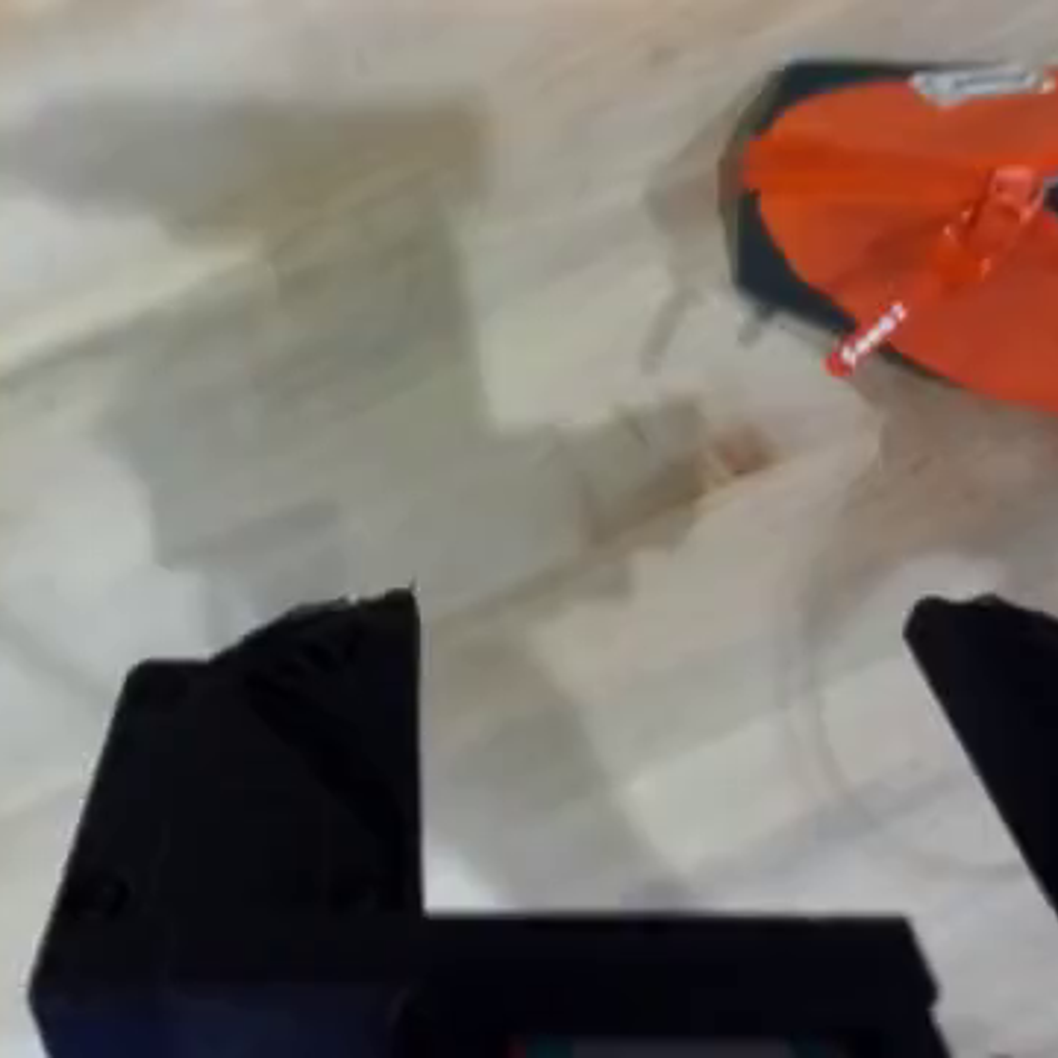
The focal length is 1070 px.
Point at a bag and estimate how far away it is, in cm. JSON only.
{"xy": [944, 186], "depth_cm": 29.2}
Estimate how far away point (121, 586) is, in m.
0.367
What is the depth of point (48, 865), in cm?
38.4
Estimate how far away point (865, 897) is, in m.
0.438
